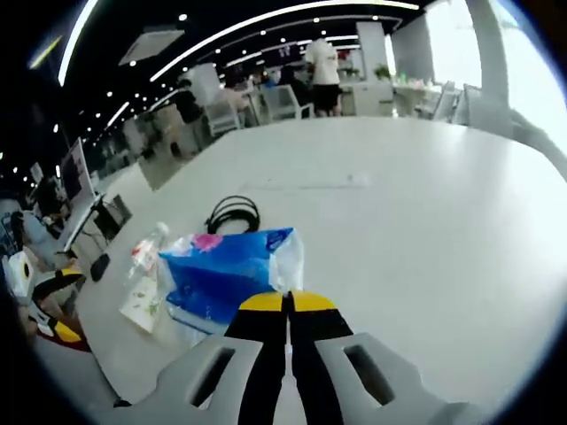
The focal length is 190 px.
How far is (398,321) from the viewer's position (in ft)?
0.527

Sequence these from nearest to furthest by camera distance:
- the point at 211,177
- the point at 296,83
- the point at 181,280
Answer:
the point at 181,280 → the point at 211,177 → the point at 296,83

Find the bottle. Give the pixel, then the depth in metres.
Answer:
[146, 248], 0.292 metres

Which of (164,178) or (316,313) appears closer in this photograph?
(316,313)

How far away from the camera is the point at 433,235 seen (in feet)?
0.757

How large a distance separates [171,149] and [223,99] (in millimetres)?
2434

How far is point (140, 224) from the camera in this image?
455 mm

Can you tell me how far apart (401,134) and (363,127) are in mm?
154

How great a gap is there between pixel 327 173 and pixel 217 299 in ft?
1.212

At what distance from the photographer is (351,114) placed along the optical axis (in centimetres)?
255.8

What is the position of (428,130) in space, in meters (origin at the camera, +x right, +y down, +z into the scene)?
(0.568, -0.318, 0.549)

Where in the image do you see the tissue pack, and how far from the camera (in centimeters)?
(228, 274), 12.0 centimeters

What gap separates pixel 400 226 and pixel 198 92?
180.58 inches

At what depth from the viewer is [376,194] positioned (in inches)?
13.23

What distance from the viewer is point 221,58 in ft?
11.874

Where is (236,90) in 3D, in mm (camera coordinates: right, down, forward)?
(-845, -1976, 2596)

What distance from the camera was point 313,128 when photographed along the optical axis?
0.723 metres

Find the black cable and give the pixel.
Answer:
(233, 212)

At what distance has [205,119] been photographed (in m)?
2.858

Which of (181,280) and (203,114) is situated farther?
(203,114)
